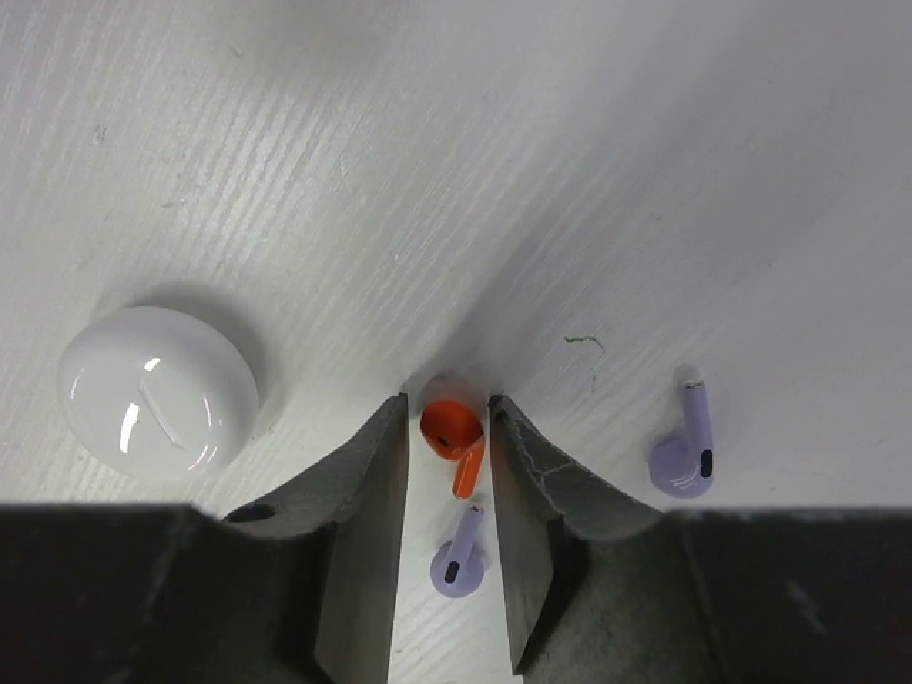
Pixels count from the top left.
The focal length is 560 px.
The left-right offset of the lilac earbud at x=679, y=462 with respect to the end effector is 6.1 centimetres right.
